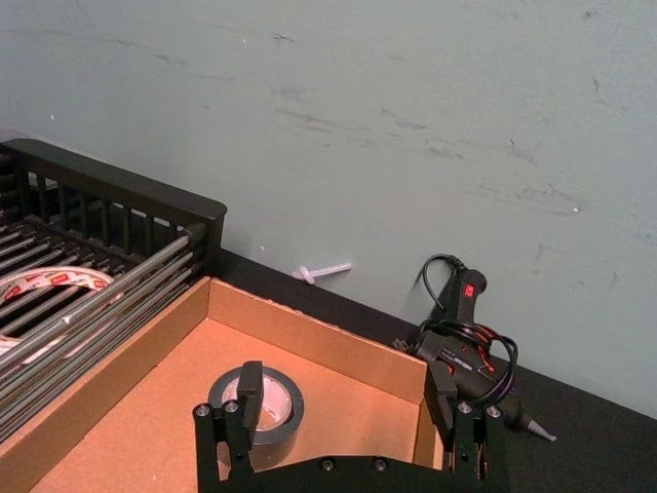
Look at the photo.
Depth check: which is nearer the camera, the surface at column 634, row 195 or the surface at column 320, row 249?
The surface at column 634, row 195.

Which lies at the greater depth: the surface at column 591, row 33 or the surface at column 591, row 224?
That would be the surface at column 591, row 224.

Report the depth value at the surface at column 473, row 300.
Somewhere near 13.4 inches.

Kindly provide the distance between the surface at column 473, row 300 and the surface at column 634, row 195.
Somewhere around 5.7 inches.

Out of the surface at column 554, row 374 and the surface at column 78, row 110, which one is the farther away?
The surface at column 78, row 110 is the more distant one.

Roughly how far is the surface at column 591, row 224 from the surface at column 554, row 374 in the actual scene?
5.9 inches

